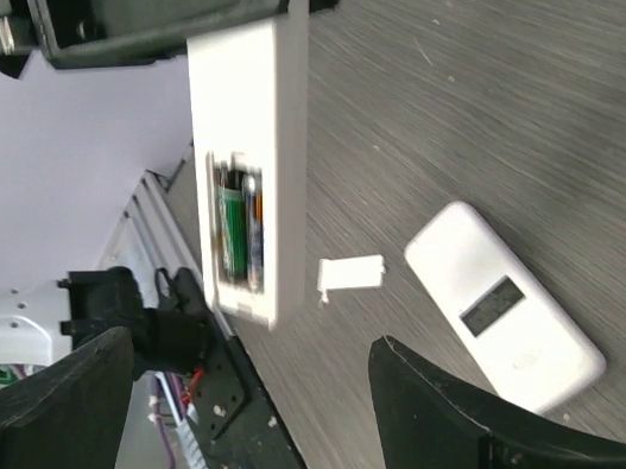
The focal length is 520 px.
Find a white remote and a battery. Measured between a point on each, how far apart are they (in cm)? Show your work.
White remote: at (539, 359), depth ≈ 26.8 cm
Battery: at (252, 179), depth ≈ 16.1 cm
Offset across the image ≈ 16.6 cm
Depth offset = 26.8 - 16.1 = 10.7 cm
Total distance = √(offset across the image² + depth offset²) = √(16.6² + 10.7²) = 19.7 cm
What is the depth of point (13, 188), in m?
0.681
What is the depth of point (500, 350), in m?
0.285
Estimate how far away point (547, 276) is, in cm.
29.0
